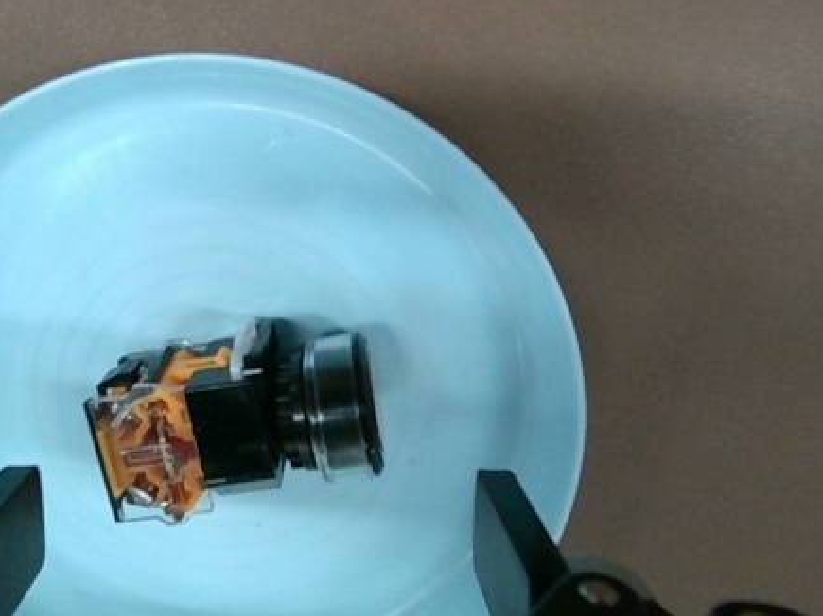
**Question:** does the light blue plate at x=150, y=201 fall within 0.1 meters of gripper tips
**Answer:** yes

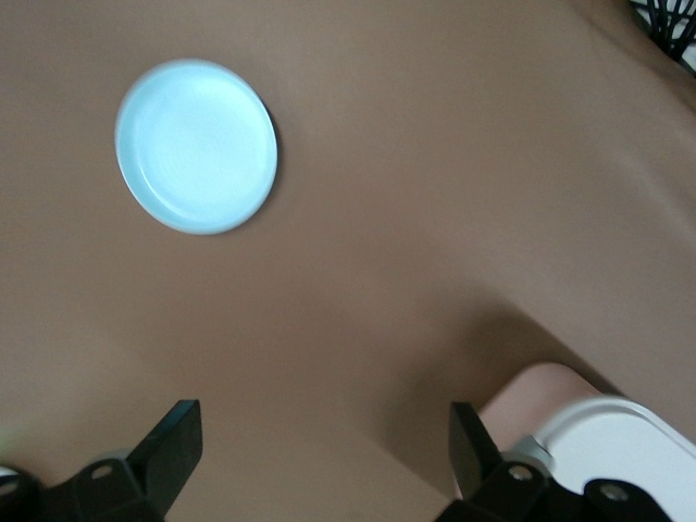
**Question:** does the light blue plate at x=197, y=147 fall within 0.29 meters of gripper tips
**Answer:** no

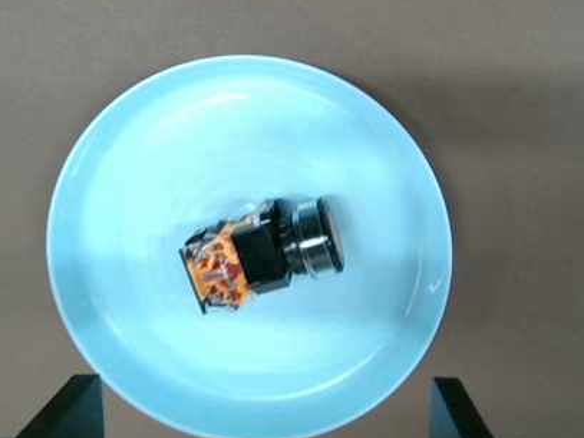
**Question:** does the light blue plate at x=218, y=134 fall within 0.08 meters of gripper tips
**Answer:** no

